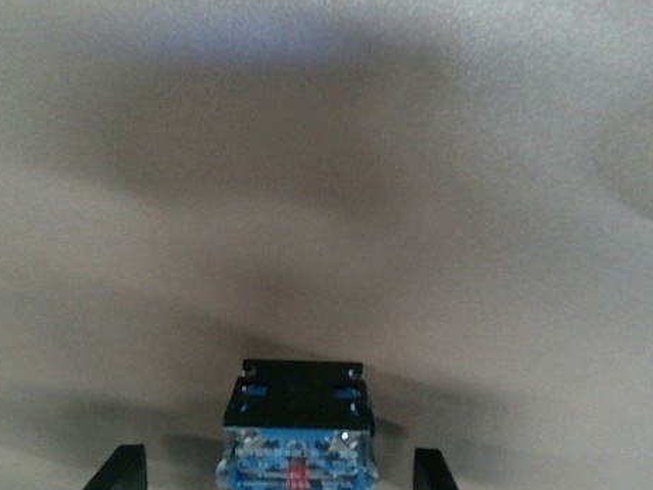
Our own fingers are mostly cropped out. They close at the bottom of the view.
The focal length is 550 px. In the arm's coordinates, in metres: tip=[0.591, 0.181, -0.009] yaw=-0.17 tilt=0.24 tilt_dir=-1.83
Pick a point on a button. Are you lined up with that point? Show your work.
Button: at (289, 472)
Where the gripper would land: (284, 468)
Offset right in the picture ≈ 0.005 m
Offset up in the picture ≈ 0.026 m
Picture right, in the arm's axes = (cos(yaw), sin(yaw)) = (cos(-0.17), sin(-0.17)) = (0.986, -0.169)
Picture up, in the arm's axes = (-sin(yaw), cos(yaw)) = (0.169, 0.986)
Move = offset right · picture right + offset up · picture up = 0.005 · (0.986, -0.169) + 0.026 · (0.169, 0.986) = (0.009, 0.025) m
New position = tip + move = (0.591, 0.181) + (0.009, 0.025) = (0.600, 0.206) m
Distance to move = √(0.009² + 0.025²) = 0.027 m
Lined up (within 0.02 m)? 0.027 ≥ 0.02, so no
